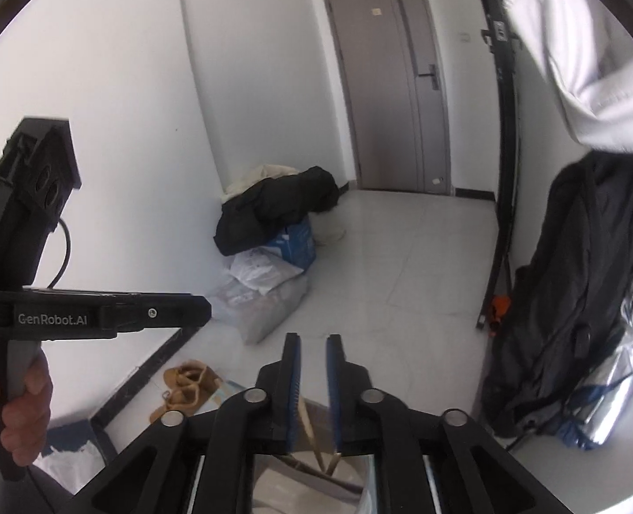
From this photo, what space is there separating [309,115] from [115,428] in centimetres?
208.6

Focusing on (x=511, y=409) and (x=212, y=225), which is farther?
(x=212, y=225)

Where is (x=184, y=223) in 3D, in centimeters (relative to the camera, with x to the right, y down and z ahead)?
(-54.4, -14.4, 102.4)

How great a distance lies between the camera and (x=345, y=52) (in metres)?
1.772

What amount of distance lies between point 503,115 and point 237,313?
1886 millimetres

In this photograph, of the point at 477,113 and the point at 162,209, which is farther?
the point at 477,113

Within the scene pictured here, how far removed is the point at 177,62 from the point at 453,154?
6.387 feet

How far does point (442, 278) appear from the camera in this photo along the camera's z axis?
1.162 metres

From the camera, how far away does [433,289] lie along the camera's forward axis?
111.0cm

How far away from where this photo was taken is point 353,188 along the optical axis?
2.435 m

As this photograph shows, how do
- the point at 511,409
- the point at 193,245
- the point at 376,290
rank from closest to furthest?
1. the point at 511,409
2. the point at 193,245
3. the point at 376,290

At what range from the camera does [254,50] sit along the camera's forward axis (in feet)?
3.852

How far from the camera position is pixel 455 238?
4.768ft

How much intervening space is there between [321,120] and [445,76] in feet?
3.389

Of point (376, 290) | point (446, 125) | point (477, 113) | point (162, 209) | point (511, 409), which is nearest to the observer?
point (511, 409)

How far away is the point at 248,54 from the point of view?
115.0 cm

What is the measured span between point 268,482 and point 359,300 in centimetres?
97.6

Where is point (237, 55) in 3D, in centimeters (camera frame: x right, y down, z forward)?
(-40.2, -105.8, 109.1)

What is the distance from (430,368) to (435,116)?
72.06 inches

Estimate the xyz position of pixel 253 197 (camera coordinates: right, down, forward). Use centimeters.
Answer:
(-24.7, -23.9, 104.5)

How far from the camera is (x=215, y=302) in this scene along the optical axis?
3.579ft

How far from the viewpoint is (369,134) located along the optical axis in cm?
211.5

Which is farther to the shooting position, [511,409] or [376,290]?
[376,290]
